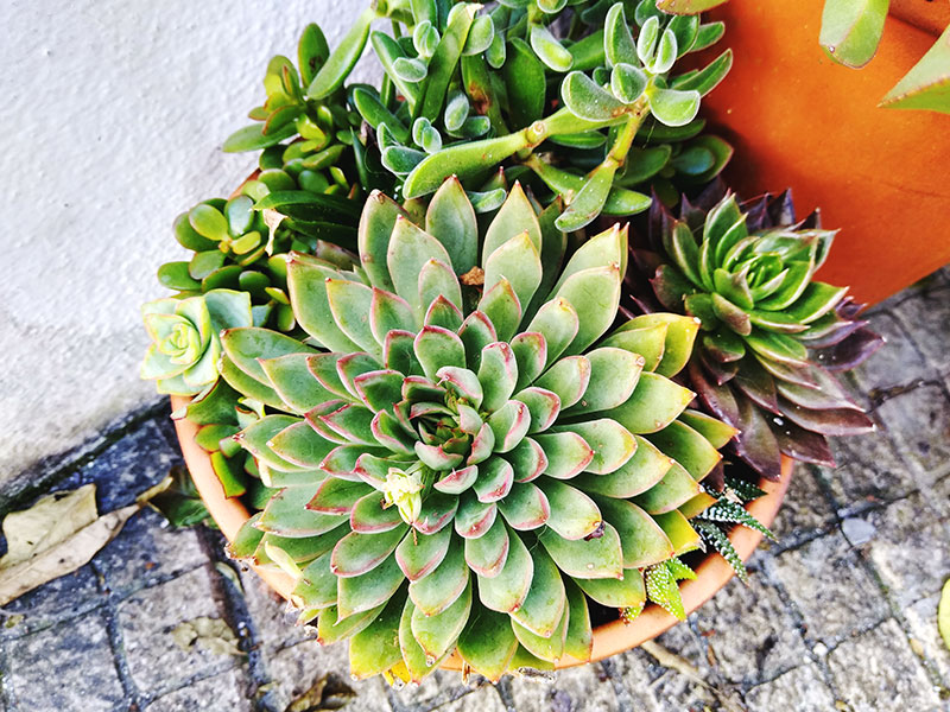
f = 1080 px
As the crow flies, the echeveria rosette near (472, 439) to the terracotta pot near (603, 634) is 11.9 centimeters.
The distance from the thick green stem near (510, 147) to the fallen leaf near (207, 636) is 33.0 centimeters.
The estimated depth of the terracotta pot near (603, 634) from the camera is 48.4 centimeters.
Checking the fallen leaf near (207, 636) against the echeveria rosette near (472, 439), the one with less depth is the echeveria rosette.
